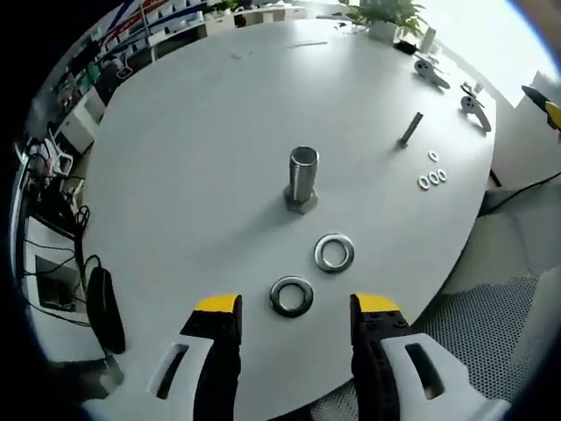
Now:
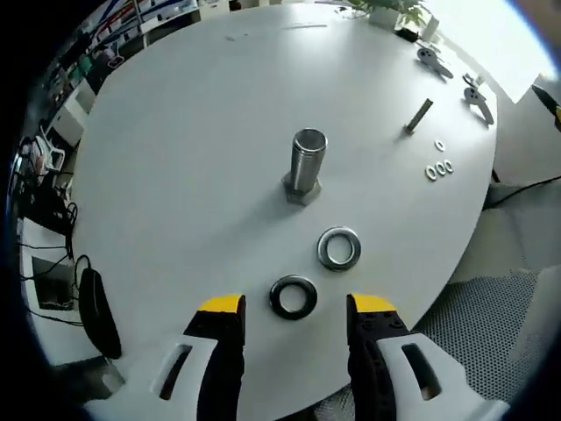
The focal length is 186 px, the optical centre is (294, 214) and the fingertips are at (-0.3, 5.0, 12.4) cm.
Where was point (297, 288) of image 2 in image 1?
[295, 288]
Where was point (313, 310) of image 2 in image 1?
[309, 308]
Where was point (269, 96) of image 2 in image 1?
[271, 114]
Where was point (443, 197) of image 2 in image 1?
[436, 206]
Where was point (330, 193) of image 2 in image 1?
[326, 203]
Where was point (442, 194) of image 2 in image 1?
[435, 202]
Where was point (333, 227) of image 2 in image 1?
[329, 234]
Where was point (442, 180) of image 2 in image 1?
[435, 189]
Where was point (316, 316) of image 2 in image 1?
[314, 315]
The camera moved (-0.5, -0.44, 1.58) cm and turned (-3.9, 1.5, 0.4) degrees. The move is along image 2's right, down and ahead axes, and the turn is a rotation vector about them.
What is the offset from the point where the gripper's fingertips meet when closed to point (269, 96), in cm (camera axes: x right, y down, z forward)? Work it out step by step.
Same point in image 1: (271, 114)
Lens distortion: too large to triangulate
Estimated depth ≈ 19.3 cm
Right of the camera ≈ -3.0 cm
Down from the camera ≈ -14.3 cm
From the fingertips = (right, down, depth) - fingertips = (-3.0, -14.3, 19.3) - (-0.3, 5.0, 12.4) = (-2.7, -19.3, 6.9) cm
Between the fingers? no
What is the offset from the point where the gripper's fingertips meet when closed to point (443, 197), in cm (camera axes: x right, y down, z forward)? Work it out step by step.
Same point in image 1: (436, 206)
Lens distortion: too large to triangulate
Estimated depth ≈ 16.7 cm
Right of the camera ≈ 17.7 cm
Down from the camera ≈ -2.0 cm
From the fingertips = (right, down, depth) - fingertips = (17.7, -2.0, 16.7) - (-0.3, 5.0, 12.4) = (18.0, -7.0, 4.3) cm
Between the fingers? no
